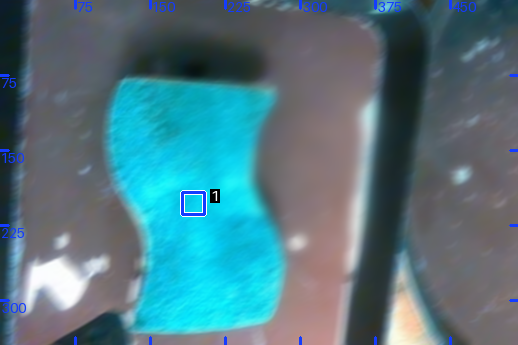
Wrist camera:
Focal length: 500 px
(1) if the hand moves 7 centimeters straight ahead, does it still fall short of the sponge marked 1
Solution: Yes.
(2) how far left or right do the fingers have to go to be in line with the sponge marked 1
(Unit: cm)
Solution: 6.0 left
